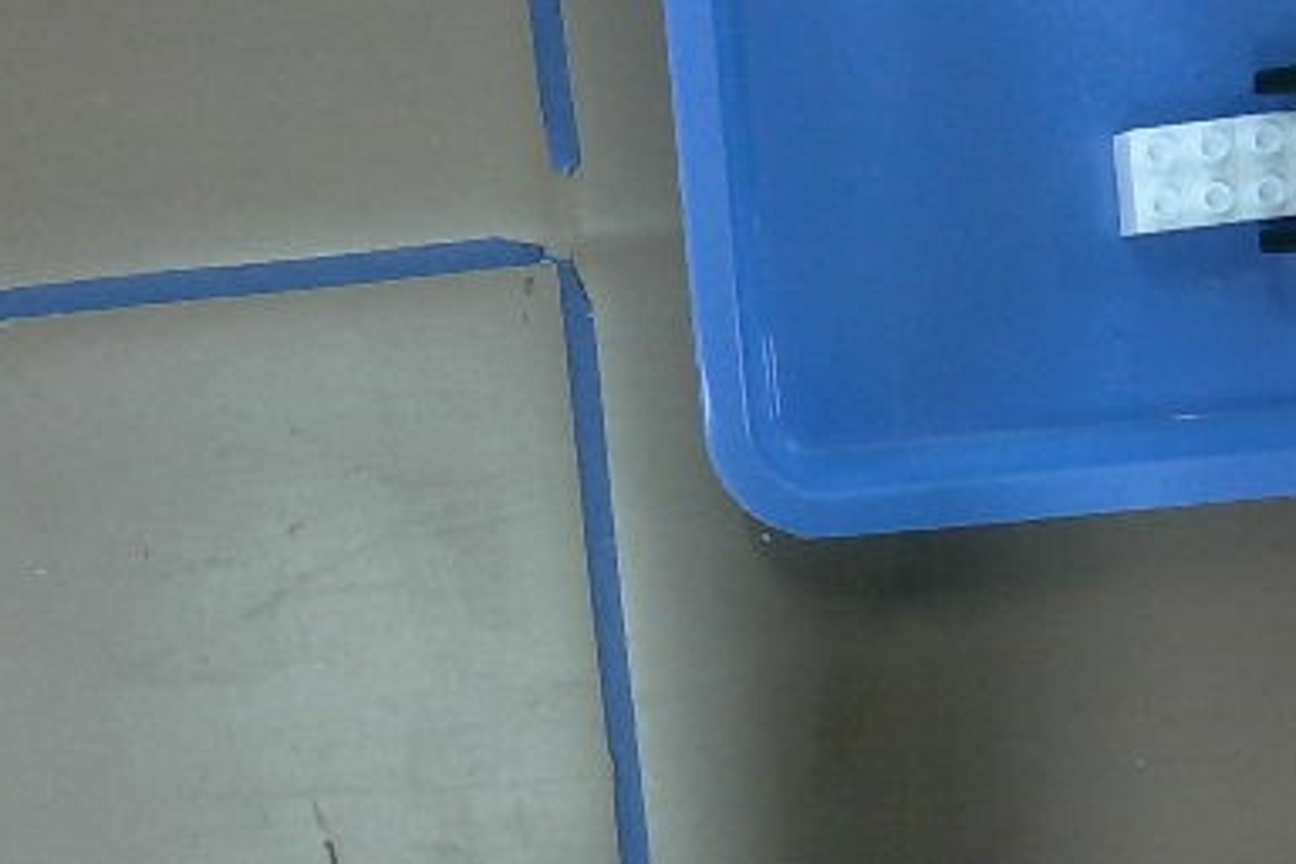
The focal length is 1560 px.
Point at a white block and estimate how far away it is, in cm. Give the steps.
Location: (1257, 167)
Endpoints: (1223, 118), (1235, 222)
Apparent size = √((1235 - 1223)² + (222 - 118)²) = 105 px
Real size ≈ 3.2 cm
Depth = focal length × real size / apparent size = 1560 × 3.2 / 105 = 47.5 cm
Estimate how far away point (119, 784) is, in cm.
52.9
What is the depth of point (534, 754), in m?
0.527
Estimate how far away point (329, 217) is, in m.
0.508
